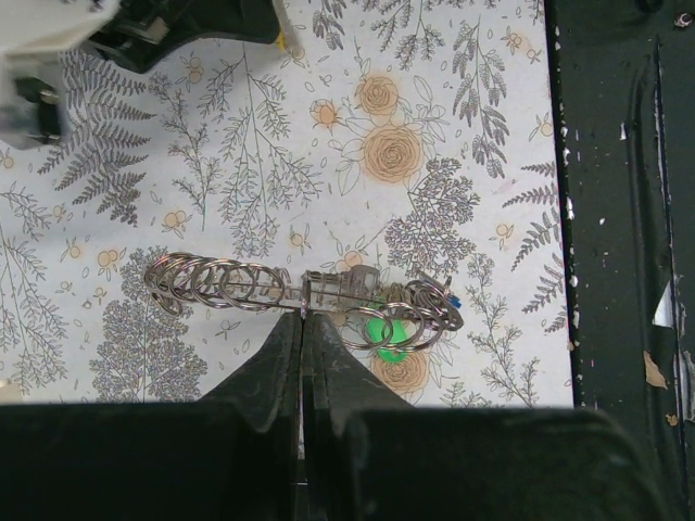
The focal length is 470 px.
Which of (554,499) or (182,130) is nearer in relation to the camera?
(554,499)

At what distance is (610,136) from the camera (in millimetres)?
318

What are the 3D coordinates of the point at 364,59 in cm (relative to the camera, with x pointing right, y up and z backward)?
(1.1, 14.0, -32.7)

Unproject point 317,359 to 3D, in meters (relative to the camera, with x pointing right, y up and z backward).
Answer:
(-0.007, -0.021, -0.100)

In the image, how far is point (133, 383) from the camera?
333 mm

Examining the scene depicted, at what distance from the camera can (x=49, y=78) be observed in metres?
0.179

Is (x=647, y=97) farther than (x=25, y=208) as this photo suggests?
No

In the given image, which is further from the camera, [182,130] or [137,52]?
[182,130]

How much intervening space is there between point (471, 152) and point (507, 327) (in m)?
0.121

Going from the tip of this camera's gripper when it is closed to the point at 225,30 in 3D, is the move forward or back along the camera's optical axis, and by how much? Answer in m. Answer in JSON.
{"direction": "forward", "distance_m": 0.106}

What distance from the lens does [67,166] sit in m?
0.337

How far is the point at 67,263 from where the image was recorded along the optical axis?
33.6 centimetres

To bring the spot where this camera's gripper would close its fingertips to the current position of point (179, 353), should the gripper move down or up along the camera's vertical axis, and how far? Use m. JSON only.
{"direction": "down", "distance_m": 0.047}

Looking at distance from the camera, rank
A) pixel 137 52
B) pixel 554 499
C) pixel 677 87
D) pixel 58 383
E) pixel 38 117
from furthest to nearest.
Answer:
pixel 58 383 → pixel 677 87 → pixel 137 52 → pixel 38 117 → pixel 554 499

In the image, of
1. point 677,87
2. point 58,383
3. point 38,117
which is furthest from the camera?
point 58,383

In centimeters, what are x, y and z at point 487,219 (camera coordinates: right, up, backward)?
(9.4, 2.7, -32.3)

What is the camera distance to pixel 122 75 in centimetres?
33.6

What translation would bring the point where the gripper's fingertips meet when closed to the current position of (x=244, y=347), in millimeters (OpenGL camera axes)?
(-61, -42, -181)

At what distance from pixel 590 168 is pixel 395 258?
0.461 feet

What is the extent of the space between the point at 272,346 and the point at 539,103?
287mm

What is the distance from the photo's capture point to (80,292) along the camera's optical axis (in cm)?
33.6

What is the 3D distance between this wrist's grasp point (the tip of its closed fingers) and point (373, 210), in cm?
18.8

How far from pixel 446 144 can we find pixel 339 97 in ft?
0.268

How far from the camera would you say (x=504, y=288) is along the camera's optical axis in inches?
12.66

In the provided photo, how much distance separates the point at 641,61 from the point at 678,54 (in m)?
0.021

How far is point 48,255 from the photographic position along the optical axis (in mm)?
337

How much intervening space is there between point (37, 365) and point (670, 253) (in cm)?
45.4
